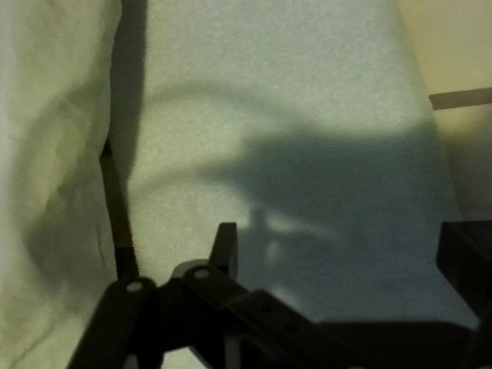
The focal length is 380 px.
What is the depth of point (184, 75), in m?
0.237
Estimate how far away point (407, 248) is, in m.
0.220
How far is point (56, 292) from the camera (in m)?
0.187
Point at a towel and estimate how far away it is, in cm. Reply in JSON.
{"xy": [267, 56], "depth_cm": 22.6}
